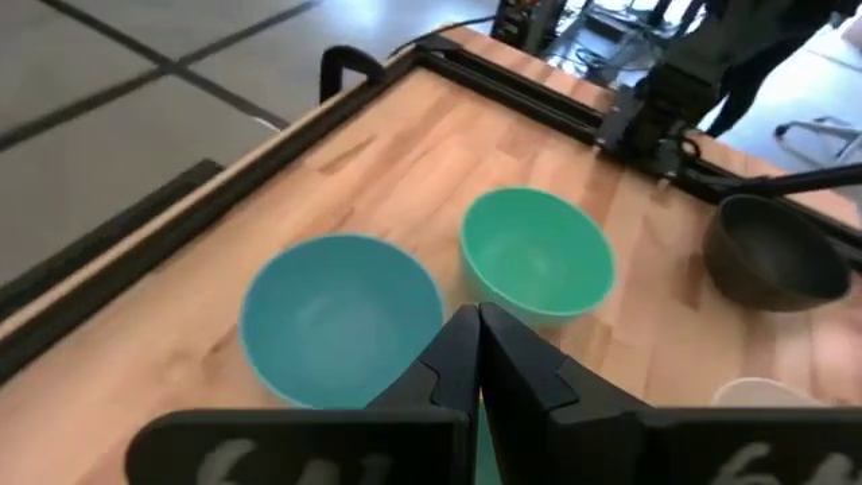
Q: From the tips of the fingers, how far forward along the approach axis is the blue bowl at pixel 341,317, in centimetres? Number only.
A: 24
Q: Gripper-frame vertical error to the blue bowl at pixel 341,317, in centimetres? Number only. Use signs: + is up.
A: -13
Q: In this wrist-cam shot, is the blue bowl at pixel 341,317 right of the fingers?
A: No
